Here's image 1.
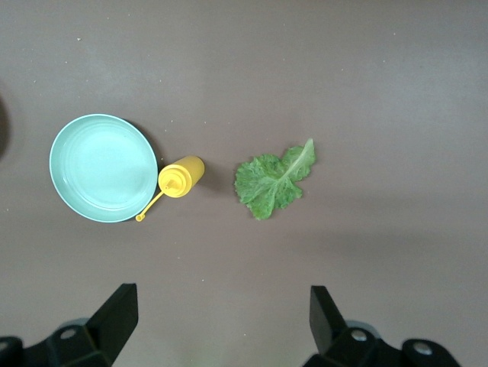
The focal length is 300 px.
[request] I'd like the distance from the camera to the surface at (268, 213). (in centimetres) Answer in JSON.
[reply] {"value_cm": 54.7}
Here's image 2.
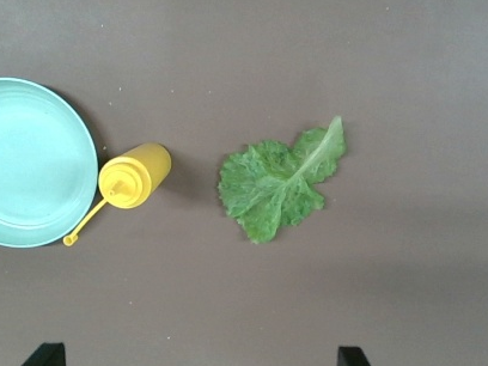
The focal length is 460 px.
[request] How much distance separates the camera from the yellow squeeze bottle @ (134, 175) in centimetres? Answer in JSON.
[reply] {"value_cm": 40.3}
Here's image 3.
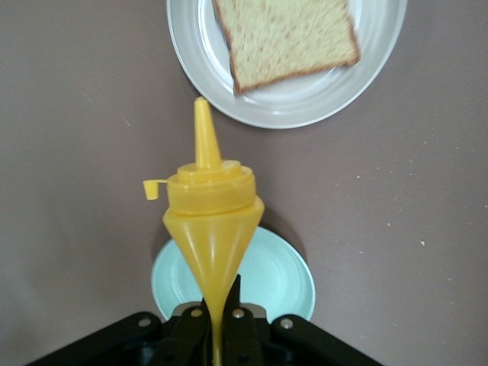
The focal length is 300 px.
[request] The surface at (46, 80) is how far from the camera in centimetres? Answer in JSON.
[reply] {"value_cm": 31.4}
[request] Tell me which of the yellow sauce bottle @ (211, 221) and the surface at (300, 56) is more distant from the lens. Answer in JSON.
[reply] {"value": "surface at (300, 56)"}
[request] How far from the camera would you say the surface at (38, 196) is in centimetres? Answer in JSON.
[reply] {"value_cm": 36.6}
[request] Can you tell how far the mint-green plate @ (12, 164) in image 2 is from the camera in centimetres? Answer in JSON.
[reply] {"value_cm": 54.7}
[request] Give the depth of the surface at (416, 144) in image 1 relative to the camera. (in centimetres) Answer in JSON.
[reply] {"value_cm": 53.6}
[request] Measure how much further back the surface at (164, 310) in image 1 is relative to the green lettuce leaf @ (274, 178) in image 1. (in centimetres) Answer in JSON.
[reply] {"value_cm": 8.2}
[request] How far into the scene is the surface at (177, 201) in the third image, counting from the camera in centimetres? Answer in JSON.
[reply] {"value_cm": 12.0}
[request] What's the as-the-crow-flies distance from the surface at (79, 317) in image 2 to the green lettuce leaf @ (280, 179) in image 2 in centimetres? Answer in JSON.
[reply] {"value_cm": 31.6}
